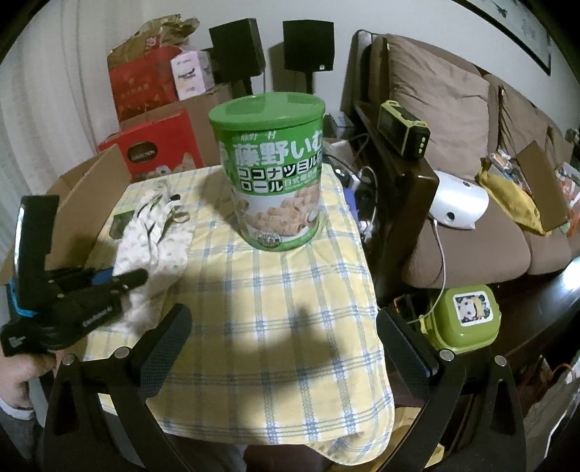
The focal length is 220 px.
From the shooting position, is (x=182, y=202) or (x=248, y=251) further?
(x=182, y=202)

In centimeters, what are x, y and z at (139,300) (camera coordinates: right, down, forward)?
(-16.0, 6.5, 19.8)

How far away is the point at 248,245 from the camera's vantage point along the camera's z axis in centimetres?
24.6

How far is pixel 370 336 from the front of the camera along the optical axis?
0.17 m

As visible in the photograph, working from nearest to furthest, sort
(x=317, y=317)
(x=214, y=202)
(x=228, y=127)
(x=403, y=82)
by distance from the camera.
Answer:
(x=228, y=127) < (x=317, y=317) < (x=214, y=202) < (x=403, y=82)

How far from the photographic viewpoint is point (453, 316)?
17.51 inches

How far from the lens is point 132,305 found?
7.63 inches

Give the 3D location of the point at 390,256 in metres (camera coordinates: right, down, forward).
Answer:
(0.252, 0.039, 0.495)

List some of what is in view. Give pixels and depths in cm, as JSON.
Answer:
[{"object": "worktop", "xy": [290, 291], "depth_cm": 20.5}, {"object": "green biscuit tin", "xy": [270, 174], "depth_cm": 16.8}]

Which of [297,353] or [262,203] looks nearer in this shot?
[297,353]

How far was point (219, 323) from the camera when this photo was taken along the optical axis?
0.19 meters

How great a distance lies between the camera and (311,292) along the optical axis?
20.2 centimetres

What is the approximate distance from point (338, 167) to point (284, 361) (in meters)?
0.51

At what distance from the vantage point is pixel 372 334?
173 millimetres

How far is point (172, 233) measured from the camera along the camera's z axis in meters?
0.26

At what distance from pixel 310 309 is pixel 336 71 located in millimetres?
1037

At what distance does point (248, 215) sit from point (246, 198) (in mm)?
22

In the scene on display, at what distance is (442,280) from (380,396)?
0.43 meters
